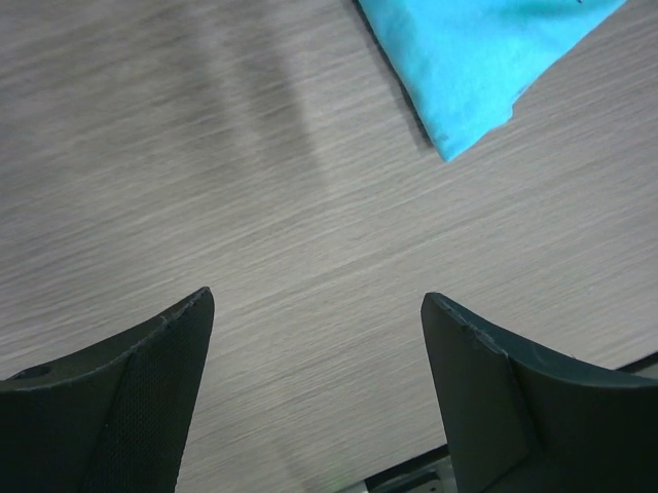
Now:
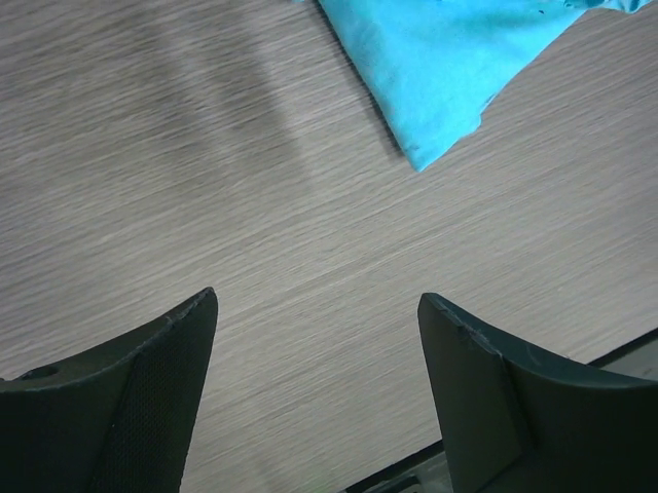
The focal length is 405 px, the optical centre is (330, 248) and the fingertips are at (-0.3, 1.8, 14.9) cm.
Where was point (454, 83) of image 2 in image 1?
[486, 73]
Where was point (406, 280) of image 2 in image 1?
[432, 272]
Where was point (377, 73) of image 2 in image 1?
[409, 62]
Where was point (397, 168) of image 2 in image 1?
[426, 159]
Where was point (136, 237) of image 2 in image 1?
[172, 219]
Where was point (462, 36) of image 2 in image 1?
[495, 25]
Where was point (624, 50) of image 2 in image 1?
out of view
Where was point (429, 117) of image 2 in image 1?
[460, 107]
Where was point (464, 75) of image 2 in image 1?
[496, 65]
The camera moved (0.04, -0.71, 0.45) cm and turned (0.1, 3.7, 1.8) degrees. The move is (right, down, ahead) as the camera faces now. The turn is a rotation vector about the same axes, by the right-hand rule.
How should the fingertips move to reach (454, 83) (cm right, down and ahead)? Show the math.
Match in image 1: (486, 73)
Lens distortion: small
Without the rotation = (486, 73) rotated by (-0.1, -3.7, -1.8) degrees = (451, 73)
Disparity in y = 73 − 83 = -10 px
Pixels from centre = 73 − 248 = -175 px
Depth = (focal length × move down − pixels from centre × move ahead) ÷ disparity = (405 × (-0.71) − (-175) × 0.45) ÷ (-10) = (-287.55 − (-78.75)) ÷ (-10) = -208.8 ÷ (-10) = 20.9 cm
Right of the camera = (x − centre x) × depth ÷ focal length = (454 − 330) × 20.9 ÷ 405 = 6.4 cm
Down from the camera = (y − centre y) × depth ÷ focal length = (83 − 248) × 20.9 ÷ 405 = -8.5 cm
Offset = (right, down, depth) − fingertips = (6.4, -8.5, 20.9) − (-0.3, 1.8, 14.9) = (6.7, -10.3, 6.0) cm
Would closing now pinch that exact spot? no
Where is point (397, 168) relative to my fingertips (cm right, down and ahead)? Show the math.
Match in image 1: (426, 159)
Lens distortion: small
Without the rotation = (426, 159) rotated by (-0.1, -3.7, -1.8) degrees = (396, 158)
Disparity in y = 158 − 168 = -10 px
Pixels from centre = 158 − 248 = -90 px
Depth = (focal length × move down − pixels from centre × move ahead) ÷ disparity = (405 × (-0.71) − (-90) × 0.45) ÷ (-10) = (-287.55 − (-40.5)) ÷ (-10) = -247.05 ÷ (-10) = 24.7 cm
Right of the camera = (x − centre x) × depth ÷ focal length = (397 − 330) × 24.7 ÷ 405 = 4.1 cm
Down from the camera = (y − centre y) × depth ÷ focal length = (168 − 248) × 24.7 ÷ 405 = -4.9 cm
Offset = (right, down, depth) − fingertips = (4.1, -4.9, 24.7) − (-0.3, 1.8, 14.9) = (4.4, -6.7, 9.8) cm
Would closing now pinch that exact spot? no
